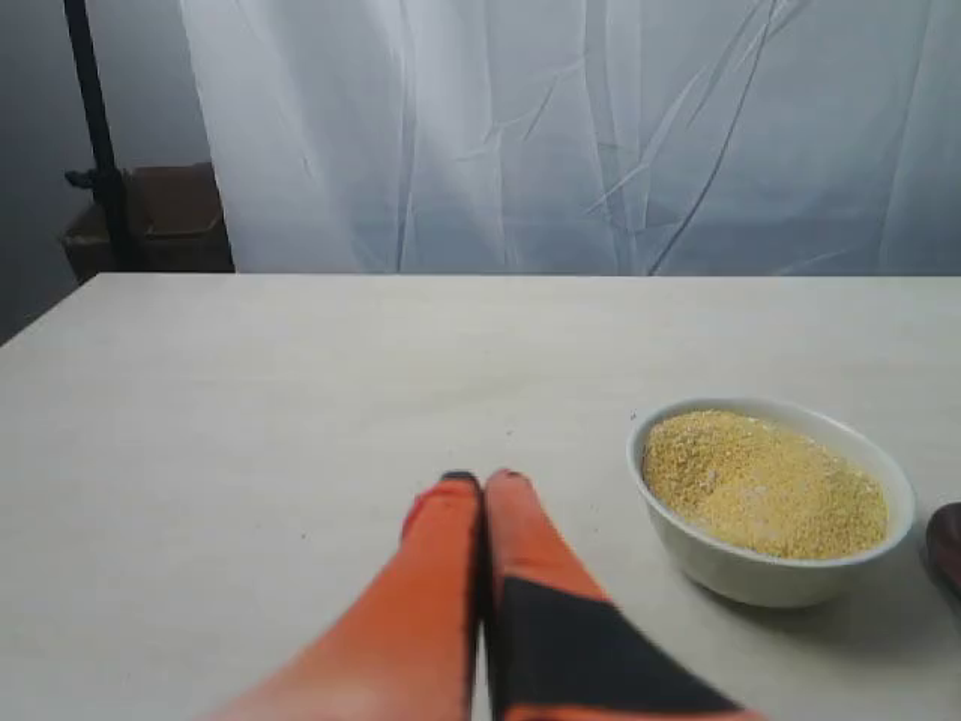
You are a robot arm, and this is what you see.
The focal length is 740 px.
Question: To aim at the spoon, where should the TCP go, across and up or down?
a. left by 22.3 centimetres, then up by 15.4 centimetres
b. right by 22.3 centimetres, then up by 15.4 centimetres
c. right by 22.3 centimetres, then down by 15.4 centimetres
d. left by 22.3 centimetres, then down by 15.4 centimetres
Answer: c

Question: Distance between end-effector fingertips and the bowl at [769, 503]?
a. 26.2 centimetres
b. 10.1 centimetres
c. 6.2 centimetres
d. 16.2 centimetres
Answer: a

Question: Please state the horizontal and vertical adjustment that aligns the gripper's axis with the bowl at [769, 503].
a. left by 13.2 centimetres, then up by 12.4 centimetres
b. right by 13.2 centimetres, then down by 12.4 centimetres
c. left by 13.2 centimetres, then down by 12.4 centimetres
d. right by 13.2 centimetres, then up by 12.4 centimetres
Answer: b

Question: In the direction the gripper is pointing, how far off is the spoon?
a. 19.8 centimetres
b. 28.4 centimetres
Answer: a

